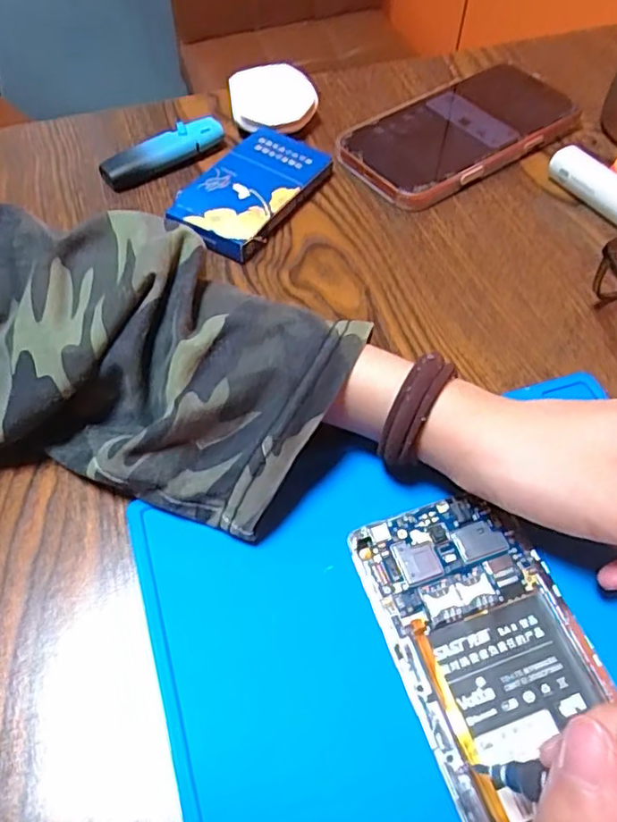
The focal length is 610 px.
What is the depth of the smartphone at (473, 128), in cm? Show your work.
Opposite edges: (362, 181), (552, 87)
Real span across the line of sight ≈ 14.2 cm
Apparent span = sqrt((552 - 362)^2 + (181 - 87)^2) = 212 px
Depth = focal length * real span / apparent span = 610 * 14.2 / 212 = 40.9 cm
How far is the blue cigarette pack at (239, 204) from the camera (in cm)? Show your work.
Opposite edges: (303, 142), (204, 243)
Real span across the line of sight ≈ 8.7 cm
Apparent span = sqrt((303 - 204)^2 + (243 - 142)^2) = 141 px
Depth = focal length * real span / apparent span = 610 * 8.7 / 141 = 37.6 cm
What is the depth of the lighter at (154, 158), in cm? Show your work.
Opposite edges: (105, 182), (221, 124)
Real span across the line of sight ≈ 8.4 cm
Apparent span = sqrt((221 - 105)^2 + (182 - 124)^2) = 130 px
Depth = focal length * real span / apparent span = 610 * 8.4 / 130 = 39.4 cm
